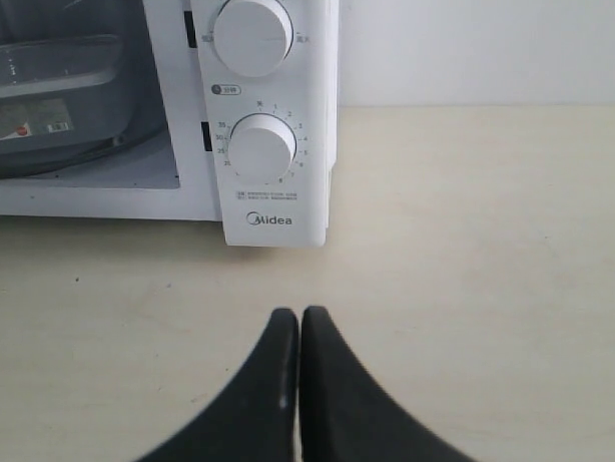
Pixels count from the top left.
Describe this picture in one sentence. A white Midea microwave with its door open stands on a pale wooden surface against a white wall, with two dark gripper fingers reaching in from the bottom edge.
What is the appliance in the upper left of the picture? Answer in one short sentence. It is a microwave oven.
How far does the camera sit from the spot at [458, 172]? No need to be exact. 51 cm
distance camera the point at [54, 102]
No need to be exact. 42 cm
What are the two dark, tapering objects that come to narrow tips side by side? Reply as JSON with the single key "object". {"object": "gripper fingers"}
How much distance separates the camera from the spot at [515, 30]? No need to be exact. 57 cm
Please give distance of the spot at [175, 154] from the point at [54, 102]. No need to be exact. 12 cm
